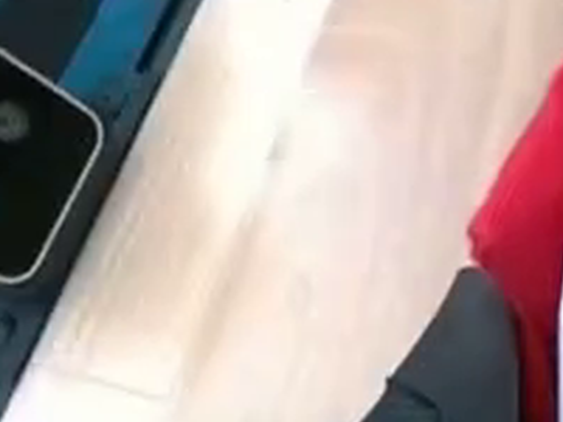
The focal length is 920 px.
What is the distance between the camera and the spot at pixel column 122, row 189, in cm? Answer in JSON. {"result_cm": 23.2}
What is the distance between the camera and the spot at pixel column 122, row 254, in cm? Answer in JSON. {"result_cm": 22.1}
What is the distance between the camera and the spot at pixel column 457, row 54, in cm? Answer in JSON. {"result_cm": 18.5}
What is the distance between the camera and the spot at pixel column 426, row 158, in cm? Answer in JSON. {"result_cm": 17.8}
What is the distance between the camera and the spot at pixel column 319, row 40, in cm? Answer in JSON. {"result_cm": 21.3}
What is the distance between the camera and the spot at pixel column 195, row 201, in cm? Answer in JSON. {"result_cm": 21.5}
